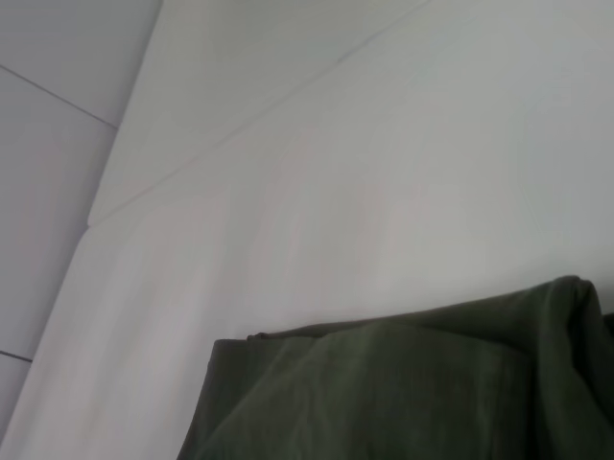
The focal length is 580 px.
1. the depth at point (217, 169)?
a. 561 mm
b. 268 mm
a. 561 mm
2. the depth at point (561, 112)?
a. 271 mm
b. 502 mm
a. 271 mm
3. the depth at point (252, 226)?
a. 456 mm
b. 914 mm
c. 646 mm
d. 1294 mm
a. 456 mm
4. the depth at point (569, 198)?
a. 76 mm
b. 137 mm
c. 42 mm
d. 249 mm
d. 249 mm
